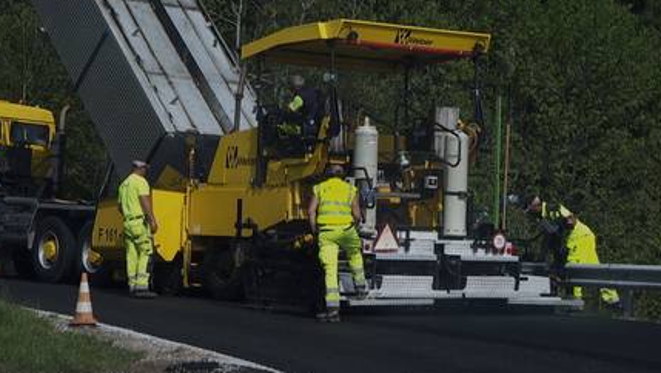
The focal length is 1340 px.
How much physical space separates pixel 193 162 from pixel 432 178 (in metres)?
2.90

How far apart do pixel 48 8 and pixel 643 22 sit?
61.3ft

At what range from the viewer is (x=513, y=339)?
11249mm

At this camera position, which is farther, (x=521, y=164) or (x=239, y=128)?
(x=521, y=164)

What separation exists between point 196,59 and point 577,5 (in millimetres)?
11304

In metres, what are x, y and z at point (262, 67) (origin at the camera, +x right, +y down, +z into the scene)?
(-0.73, -1.28, 14.33)

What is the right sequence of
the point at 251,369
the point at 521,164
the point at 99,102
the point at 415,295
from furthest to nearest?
the point at 521,164
the point at 99,102
the point at 415,295
the point at 251,369

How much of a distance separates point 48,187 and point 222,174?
496 centimetres

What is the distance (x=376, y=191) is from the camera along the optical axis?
528 inches

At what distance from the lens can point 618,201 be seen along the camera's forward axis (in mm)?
24256

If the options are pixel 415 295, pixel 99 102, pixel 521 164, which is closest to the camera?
pixel 415 295

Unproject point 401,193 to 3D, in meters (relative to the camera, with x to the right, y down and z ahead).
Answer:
(0.73, 0.07, 13.88)

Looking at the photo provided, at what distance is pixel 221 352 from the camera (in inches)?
397

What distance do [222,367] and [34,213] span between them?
954cm

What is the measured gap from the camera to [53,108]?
26.2 meters

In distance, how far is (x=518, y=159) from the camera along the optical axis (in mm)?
24383

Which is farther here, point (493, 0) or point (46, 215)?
point (493, 0)

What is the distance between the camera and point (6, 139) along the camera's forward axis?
19.5 m

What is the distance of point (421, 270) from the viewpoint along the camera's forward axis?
13233mm

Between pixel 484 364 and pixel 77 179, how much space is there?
1461cm

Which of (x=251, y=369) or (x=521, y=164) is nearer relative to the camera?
(x=251, y=369)

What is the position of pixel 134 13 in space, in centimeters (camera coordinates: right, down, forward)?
(-241, -214, 1639)

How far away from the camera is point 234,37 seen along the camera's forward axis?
1004 inches
